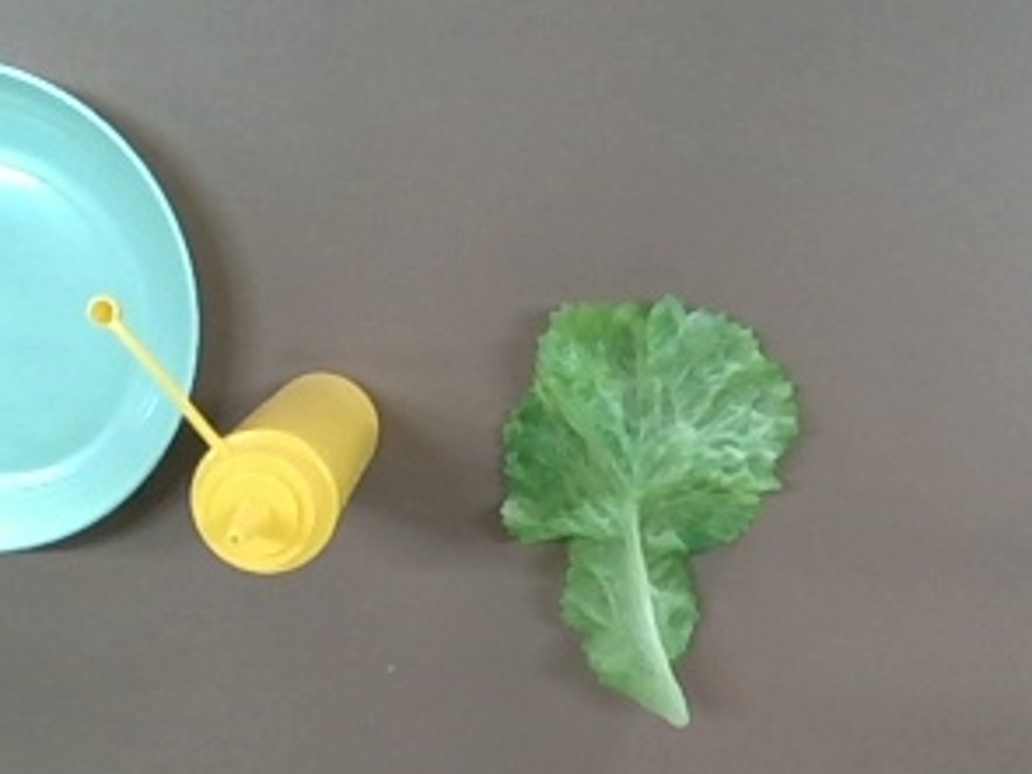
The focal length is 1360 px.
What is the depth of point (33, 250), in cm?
55.5
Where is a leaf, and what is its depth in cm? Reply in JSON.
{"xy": [645, 450], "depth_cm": 54.7}
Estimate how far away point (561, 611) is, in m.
0.58
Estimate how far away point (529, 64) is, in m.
0.53
